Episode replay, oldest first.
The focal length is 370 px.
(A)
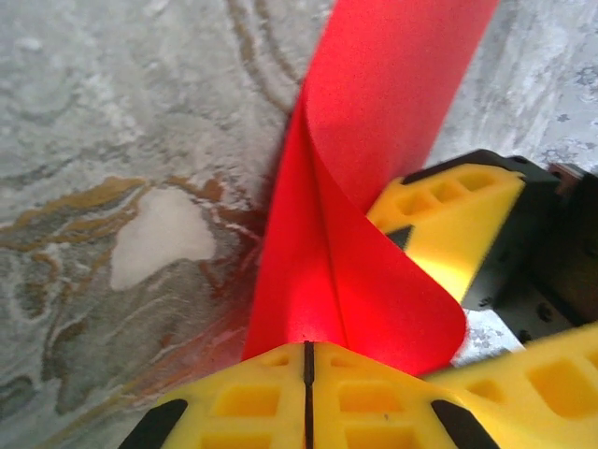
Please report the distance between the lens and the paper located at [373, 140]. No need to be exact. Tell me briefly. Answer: Around 11cm.
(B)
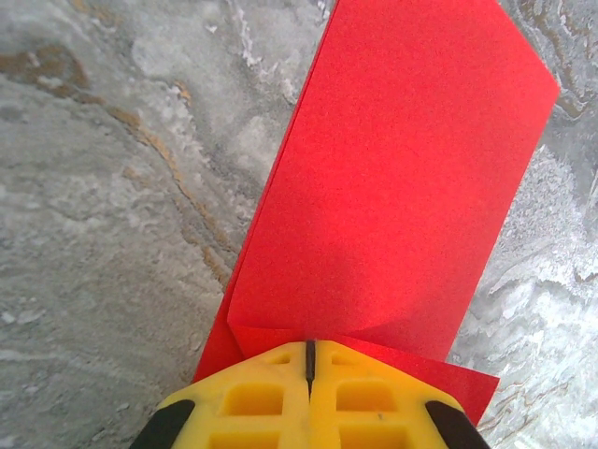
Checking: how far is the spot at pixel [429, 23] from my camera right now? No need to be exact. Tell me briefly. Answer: Depth: 9cm.
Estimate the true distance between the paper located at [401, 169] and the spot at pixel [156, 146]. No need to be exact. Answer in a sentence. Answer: My estimate is 6cm.
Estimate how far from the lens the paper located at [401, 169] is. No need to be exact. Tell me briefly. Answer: 9cm.
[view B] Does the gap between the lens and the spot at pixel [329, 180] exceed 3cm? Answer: yes
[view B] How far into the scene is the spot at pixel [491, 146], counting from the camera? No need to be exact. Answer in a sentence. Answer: The spot at pixel [491, 146] sits about 11cm away.
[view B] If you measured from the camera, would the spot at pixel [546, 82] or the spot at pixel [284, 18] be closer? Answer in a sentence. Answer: The closer one is the spot at pixel [284, 18].
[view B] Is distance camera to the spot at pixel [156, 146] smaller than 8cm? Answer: yes
